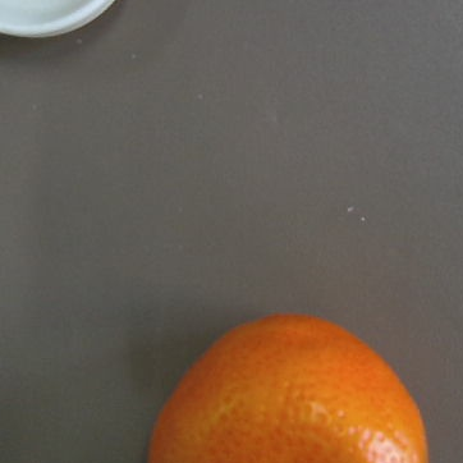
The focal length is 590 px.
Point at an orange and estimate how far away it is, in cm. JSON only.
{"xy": [289, 394], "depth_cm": 13.8}
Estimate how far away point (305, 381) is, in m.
0.139
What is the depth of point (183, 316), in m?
0.191
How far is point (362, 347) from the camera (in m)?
0.157
